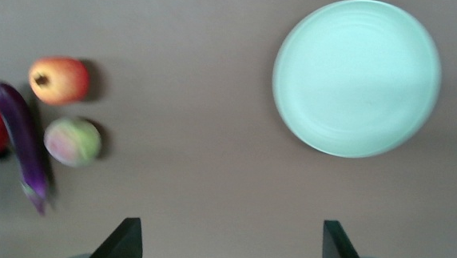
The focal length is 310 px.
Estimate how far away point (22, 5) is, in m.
0.497
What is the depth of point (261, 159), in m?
0.509
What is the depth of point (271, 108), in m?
0.486
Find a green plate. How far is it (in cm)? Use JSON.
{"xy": [357, 74], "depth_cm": 45.0}
